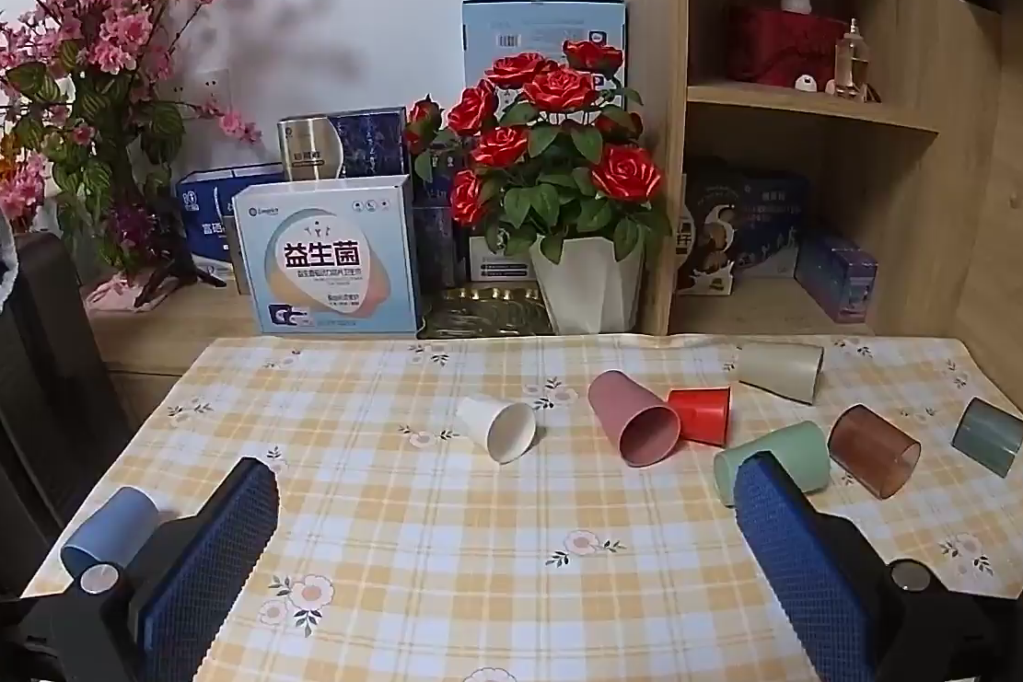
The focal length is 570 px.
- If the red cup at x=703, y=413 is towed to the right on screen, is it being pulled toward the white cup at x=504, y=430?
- No.
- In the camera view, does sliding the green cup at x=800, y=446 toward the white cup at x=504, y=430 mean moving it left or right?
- Left.
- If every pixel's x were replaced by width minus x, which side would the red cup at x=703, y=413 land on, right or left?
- Left.
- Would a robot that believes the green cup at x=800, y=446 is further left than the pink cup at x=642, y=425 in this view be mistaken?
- Yes.
